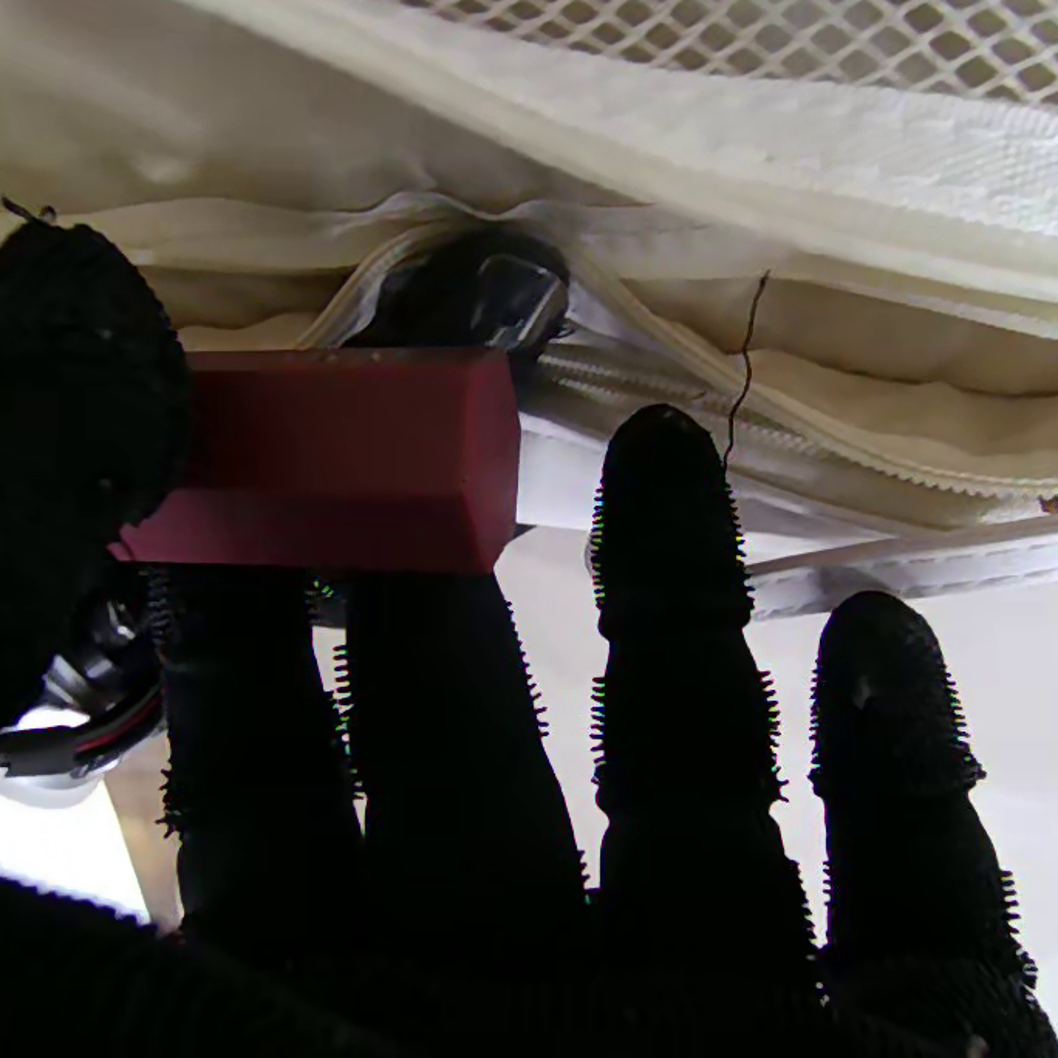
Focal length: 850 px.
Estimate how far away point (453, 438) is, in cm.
9.9
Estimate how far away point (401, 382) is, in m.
0.10
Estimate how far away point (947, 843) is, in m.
0.11
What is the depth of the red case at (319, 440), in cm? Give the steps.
Real span ≈ 2.7 cm
Endpoints: (315, 566), (322, 351)
Span in pixels = sqrt((322 - 315)^2 + (566 - 351)^2) = 215 px
Depth = focal length * real span / span in pixels = 850 * 2.7 / 215 = 10.7 cm
